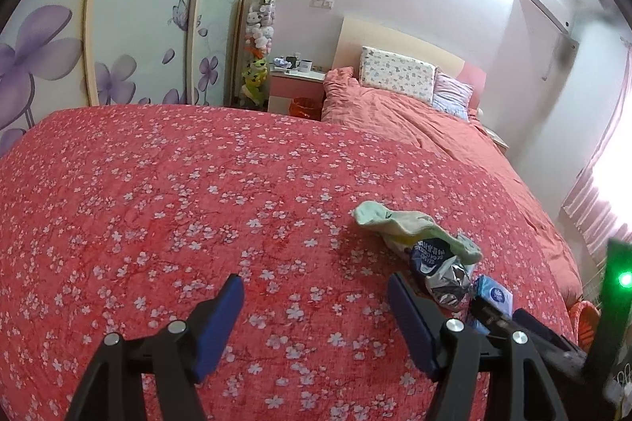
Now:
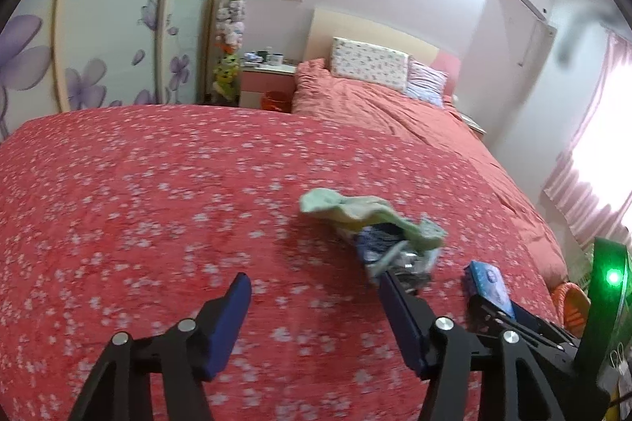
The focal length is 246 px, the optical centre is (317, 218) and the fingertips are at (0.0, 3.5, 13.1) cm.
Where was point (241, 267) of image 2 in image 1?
[298, 274]
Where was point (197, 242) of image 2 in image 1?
[252, 248]
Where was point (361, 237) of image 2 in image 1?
[416, 251]
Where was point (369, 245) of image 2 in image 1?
[422, 259]
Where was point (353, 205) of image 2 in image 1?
[402, 219]
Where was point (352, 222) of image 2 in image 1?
[405, 236]
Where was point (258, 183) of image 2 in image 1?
[309, 192]
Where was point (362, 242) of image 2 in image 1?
[417, 255]
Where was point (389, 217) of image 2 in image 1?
[439, 233]
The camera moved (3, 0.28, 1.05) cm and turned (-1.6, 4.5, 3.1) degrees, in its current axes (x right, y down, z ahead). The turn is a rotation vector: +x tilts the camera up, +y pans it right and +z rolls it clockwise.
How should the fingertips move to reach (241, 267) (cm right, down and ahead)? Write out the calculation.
Same point in image 1: (298, 274)
Lens distortion: too large to triangulate
Depth ≈ 17.9 cm
Right of the camera ≈ -5.8 cm
Down from the camera ≈ 3.7 cm
Offset = (right, down, depth) − fingertips = (-5.8, 3.7, 17.9) − (0.0, 3.5, 13.1) = (-5.8, 0.2, 4.8) cm
Between the fingers? no
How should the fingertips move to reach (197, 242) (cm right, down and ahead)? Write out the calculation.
Same point in image 1: (252, 248)
Lens distortion: too large to triangulate
Depth ≈ 18.4 cm
Right of the camera ≈ -9.8 cm
Down from the camera ≈ 2.0 cm
Offset = (right, down, depth) − fingertips = (-9.8, 2.0, 18.4) − (0.0, 3.5, 13.1) = (-9.8, -1.5, 5.3) cm
Between the fingers? no
